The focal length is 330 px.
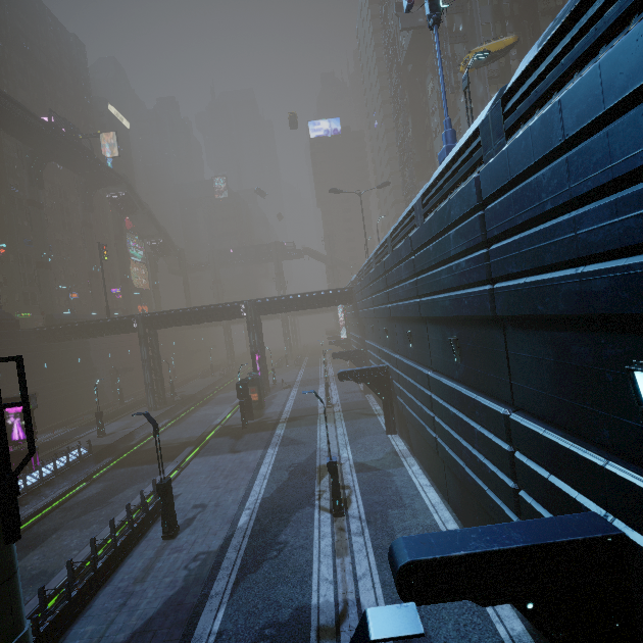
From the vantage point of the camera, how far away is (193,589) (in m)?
11.4

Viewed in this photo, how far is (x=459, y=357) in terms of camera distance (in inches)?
433

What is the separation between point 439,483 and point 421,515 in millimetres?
2015

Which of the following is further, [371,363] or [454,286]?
[371,363]

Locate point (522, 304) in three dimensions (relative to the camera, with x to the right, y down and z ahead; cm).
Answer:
(425, -36, 690)

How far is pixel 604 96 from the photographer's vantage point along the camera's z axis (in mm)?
4476

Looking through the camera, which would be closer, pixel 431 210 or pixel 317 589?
pixel 317 589

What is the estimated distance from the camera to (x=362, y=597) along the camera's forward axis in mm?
10238

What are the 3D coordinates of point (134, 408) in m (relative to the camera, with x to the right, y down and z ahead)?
(-25.05, 11.67, 43.76)

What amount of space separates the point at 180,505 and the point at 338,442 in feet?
34.4

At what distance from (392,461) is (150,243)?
76.1 m

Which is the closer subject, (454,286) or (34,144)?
(454,286)

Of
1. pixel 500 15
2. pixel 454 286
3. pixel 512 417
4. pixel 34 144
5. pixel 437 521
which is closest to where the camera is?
pixel 512 417

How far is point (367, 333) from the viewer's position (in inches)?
1296

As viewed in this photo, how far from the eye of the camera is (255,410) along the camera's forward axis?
34.5 m

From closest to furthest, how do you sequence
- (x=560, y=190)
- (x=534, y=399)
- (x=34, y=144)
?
(x=560, y=190) → (x=534, y=399) → (x=34, y=144)

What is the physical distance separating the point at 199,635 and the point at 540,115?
15378 millimetres

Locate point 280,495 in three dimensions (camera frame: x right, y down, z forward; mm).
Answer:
(-2140, 9008, 16913)

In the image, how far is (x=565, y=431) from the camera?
6.59m

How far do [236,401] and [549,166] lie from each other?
41071 mm

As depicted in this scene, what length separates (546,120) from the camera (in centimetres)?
557

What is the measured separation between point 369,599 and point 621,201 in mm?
11987

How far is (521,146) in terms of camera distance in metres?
6.30
